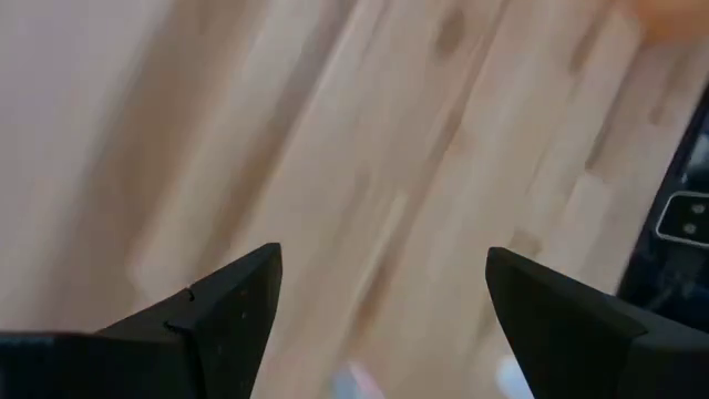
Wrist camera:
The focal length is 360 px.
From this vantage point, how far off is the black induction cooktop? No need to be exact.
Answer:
About 12 in.
